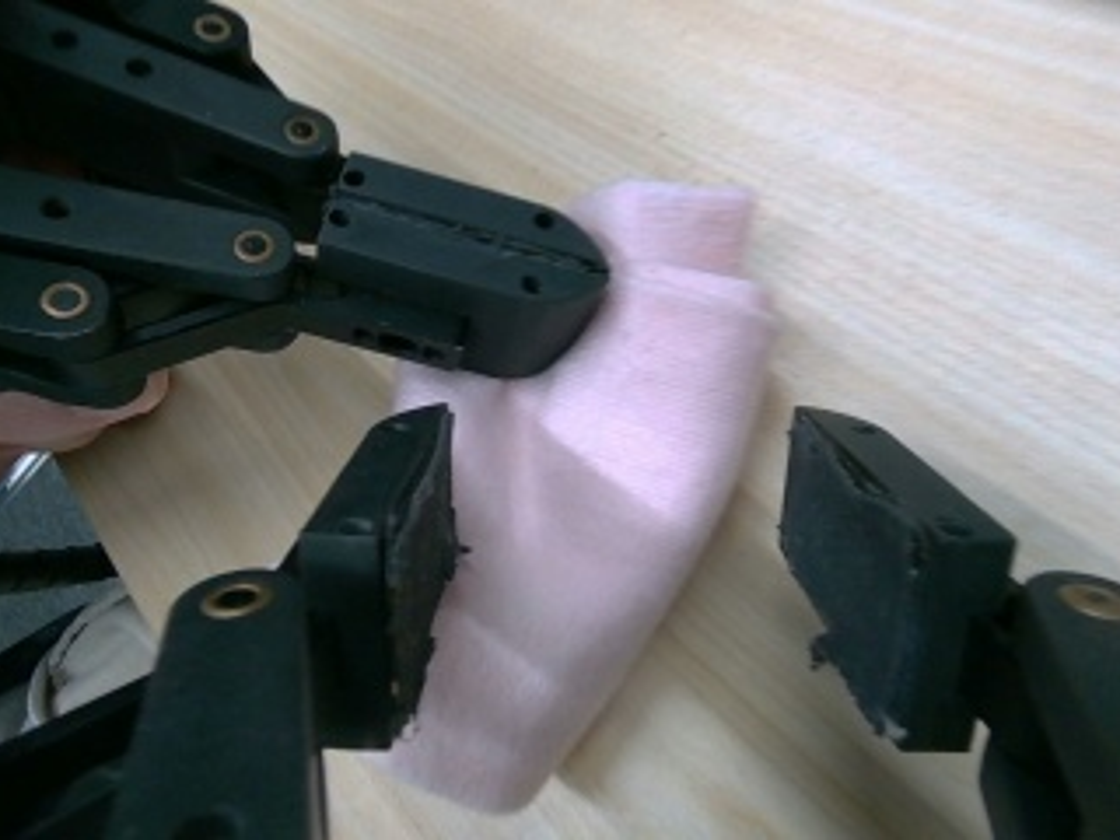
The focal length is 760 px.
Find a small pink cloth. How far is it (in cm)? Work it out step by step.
Pixel: (638, 404)
Edges: (431, 784), (662, 183)
Span in pixels = √((662 - 431)² + (784 - 183)²) = 644 px
Real span ≈ 9.9 cm
Depth = focal length × real span / span in pixels = 760 × 9.9 / 644 = 11.7 cm
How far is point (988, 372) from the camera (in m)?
0.118
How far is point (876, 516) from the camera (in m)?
0.073
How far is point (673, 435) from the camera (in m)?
0.111
